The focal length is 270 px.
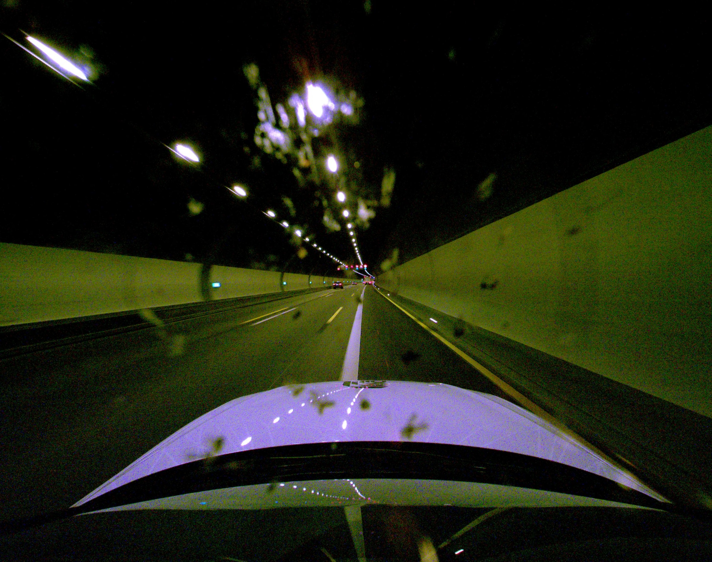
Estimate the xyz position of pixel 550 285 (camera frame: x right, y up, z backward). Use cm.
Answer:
(378, -12, -531)

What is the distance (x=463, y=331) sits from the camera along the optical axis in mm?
7327

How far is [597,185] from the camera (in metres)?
4.10

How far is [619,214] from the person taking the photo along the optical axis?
3.87 m

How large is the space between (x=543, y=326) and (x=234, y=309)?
1481cm

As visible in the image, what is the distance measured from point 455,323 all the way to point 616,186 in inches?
222

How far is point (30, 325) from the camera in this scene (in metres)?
10.2

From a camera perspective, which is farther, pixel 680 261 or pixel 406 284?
pixel 406 284

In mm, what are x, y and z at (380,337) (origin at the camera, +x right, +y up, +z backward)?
(543, -1560, -7269)

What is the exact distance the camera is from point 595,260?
14.2ft

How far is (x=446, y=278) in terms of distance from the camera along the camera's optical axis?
12.1m

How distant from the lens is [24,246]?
10021 mm

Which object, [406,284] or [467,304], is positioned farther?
[406,284]

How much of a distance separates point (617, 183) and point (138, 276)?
2014 centimetres

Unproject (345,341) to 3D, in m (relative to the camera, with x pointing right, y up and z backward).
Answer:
(-0.41, -1.57, -6.79)

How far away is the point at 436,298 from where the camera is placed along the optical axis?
13.2 m

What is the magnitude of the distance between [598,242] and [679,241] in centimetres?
110

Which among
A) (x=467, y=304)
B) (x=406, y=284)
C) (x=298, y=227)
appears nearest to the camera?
(x=467, y=304)

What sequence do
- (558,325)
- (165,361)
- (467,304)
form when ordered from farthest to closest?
(467,304)
(165,361)
(558,325)

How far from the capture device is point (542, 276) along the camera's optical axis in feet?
18.3

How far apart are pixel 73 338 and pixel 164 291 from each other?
1171cm

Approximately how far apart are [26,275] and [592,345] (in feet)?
58.0

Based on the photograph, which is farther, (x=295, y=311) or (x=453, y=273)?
(x=295, y=311)
